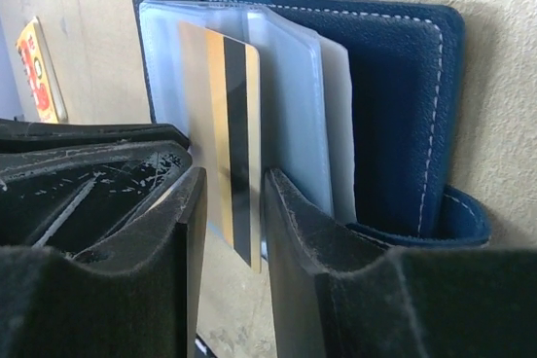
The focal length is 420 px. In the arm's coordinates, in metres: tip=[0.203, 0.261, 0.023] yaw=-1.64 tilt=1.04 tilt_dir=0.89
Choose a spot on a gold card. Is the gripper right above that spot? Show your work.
Gold card: at (223, 115)
Where the gripper would land: (239, 173)
Gap right in the image ≈ -0.008 m
Gap up in the image ≈ 0.019 m
Image right, in the arm's axes = (cos(yaw), sin(yaw)) = (cos(-1.64), sin(-1.64)) = (-0.069, -0.998)
Image up, in the arm's axes = (-sin(yaw), cos(yaw)) = (0.998, -0.069)
Move = gap right × image right + gap up × image up = -0.008 × (-0.069, -0.998) + 0.019 × (0.998, -0.069) = (0.020, 0.007) m
Goal = tip + move = (0.203, 0.261) + (0.020, 0.007) = (0.223, 0.268) m
Length of the move = √(0.020² + 0.007²) = 0.021 m
Lined up (within 0.02 m)? 0.021 ≥ 0.02, so no
